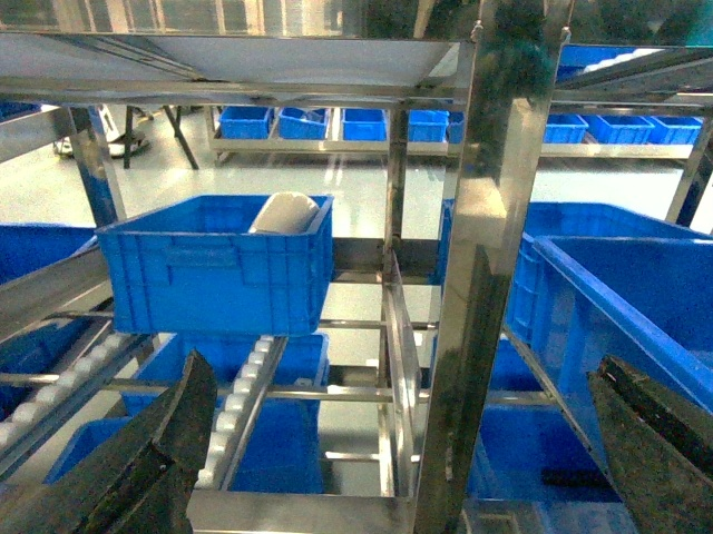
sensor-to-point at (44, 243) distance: 115.0 cm
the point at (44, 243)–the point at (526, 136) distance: 130.5 cm
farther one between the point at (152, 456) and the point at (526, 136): the point at (526, 136)
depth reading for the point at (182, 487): 8.8 cm
